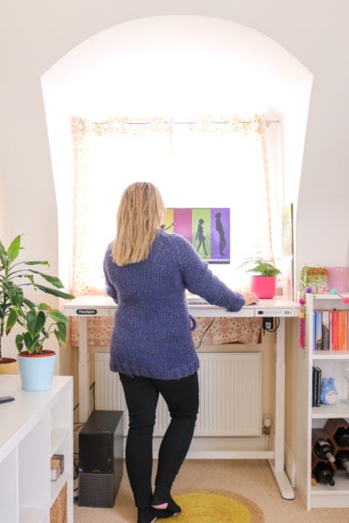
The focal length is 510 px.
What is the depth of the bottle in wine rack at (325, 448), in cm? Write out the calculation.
Endpoints: (322, 429), (321, 460)
True span: about 15.3 cm
Span in pixels = sqrt((322 - 321)^2 + (460 - 429)^2) = 31 px
Distance from the camera = focal length * true span / span in pixels = 510 * 15.3 / 31 = 251.7 cm
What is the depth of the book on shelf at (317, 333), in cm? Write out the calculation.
Endpoints: (318, 311), (318, 350)
True span: about 20.1 cm
Span in pixels = 350 - 311 = 39 px
Distance from the camera = focal length * true span / span in pixels = 510 * 20.1 / 39 = 262.8 cm
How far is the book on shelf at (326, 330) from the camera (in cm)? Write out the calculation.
Endpoints: (325, 311), (325, 350)
True span: about 20.1 cm
Span in pixels = 350 - 311 = 39 px
Distance from the camera = focal length * true span / span in pixels = 510 * 20.1 / 39 = 262.8 cm
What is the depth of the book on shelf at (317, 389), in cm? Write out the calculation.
Endpoints: (316, 366), (316, 407)
True span: about 20.3 cm
Span in pixels = 407 - 366 = 41 px
Distance from the camera = focal length * true span / span in pixels = 510 * 20.3 / 41 = 252.5 cm
